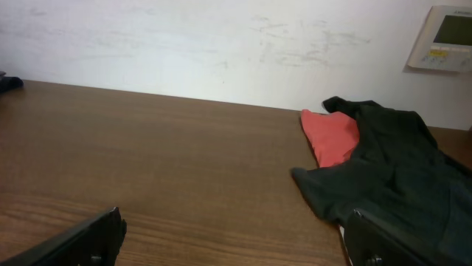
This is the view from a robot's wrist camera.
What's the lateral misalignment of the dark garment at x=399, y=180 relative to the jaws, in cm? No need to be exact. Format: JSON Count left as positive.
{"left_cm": -22}

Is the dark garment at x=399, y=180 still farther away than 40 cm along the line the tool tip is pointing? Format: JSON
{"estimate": false}

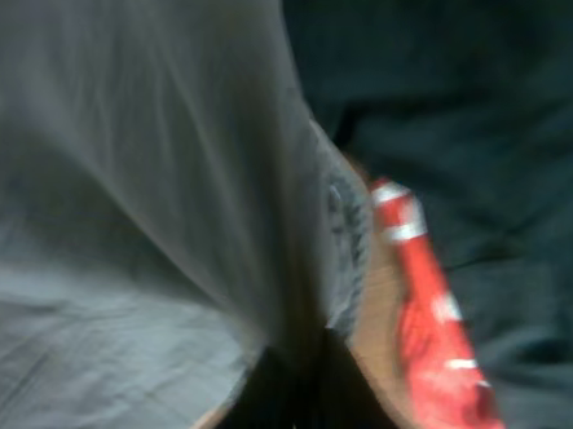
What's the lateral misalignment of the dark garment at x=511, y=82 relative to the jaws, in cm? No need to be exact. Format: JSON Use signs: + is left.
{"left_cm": -9}

